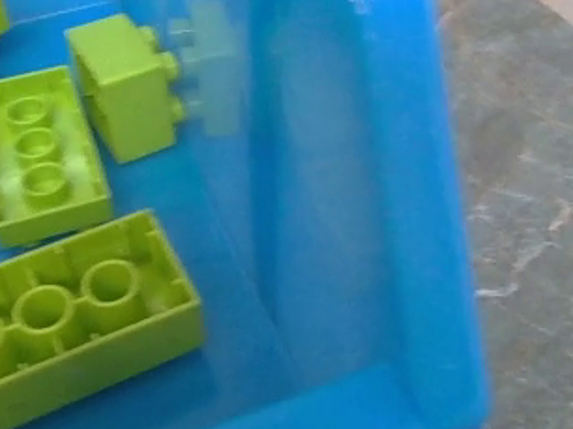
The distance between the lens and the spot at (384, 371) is 11.1 centimeters.
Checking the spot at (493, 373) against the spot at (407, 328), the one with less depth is the spot at (407, 328).
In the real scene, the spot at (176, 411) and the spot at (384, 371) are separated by 7.4 centimeters, point to point.
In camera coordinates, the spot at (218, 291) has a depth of 19.2 centimeters.
